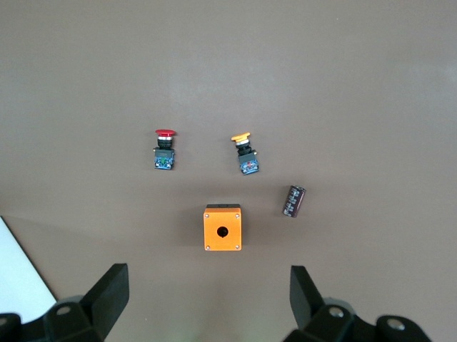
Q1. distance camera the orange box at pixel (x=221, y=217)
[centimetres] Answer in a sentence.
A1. The depth of the orange box at pixel (x=221, y=217) is 53.1 centimetres.

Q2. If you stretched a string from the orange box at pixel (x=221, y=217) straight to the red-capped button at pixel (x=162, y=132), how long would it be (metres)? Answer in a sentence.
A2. As the crow flies, the orange box at pixel (x=221, y=217) to the red-capped button at pixel (x=162, y=132) is 0.203 metres.

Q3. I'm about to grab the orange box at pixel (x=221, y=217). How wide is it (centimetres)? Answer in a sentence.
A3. The true width of the orange box at pixel (x=221, y=217) is 7.2 centimetres.

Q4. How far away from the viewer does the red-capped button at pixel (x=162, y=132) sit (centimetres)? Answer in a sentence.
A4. The red-capped button at pixel (x=162, y=132) has a depth from the camera of 54.2 centimetres.

